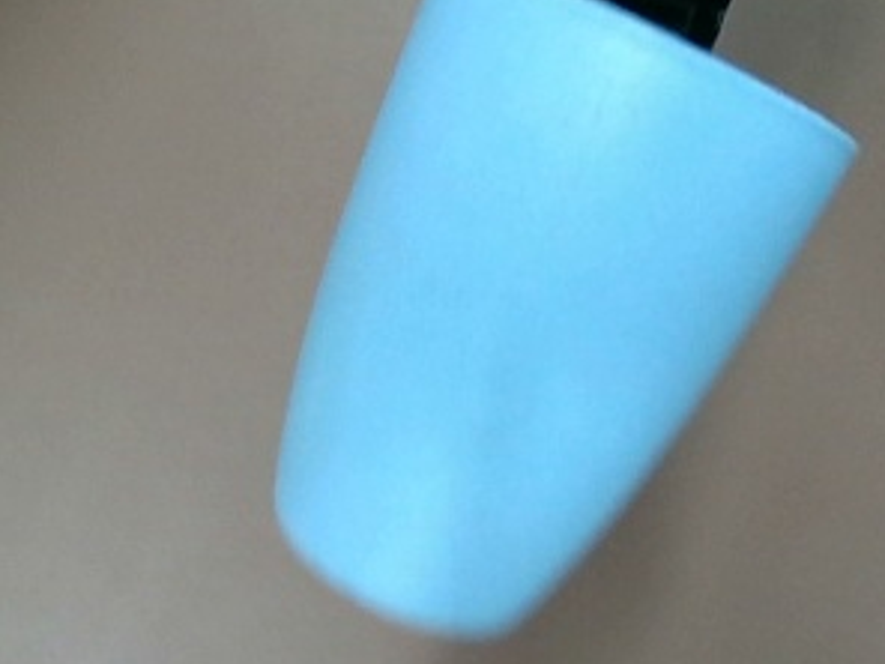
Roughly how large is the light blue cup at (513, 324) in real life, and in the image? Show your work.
Actual size ≈ 13.4 cm
Endpoints: (372, 608), (661, 31)
Size in pixels = sqrt((661 - 372)^2 + (608 - 31)^2) = 645 px
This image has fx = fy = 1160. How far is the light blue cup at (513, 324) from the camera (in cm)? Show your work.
Distance from the camera = focal length * actual size / size in pixels = 1160 * 13.4 / 645 = 24.1 cm
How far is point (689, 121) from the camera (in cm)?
21.3
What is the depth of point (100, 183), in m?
0.611
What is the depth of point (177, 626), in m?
0.556
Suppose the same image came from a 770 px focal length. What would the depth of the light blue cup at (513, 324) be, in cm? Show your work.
Distance from the camera = focal length * actual size / size in pixels = 770 * 13.4 / 645 = 16.0 cm
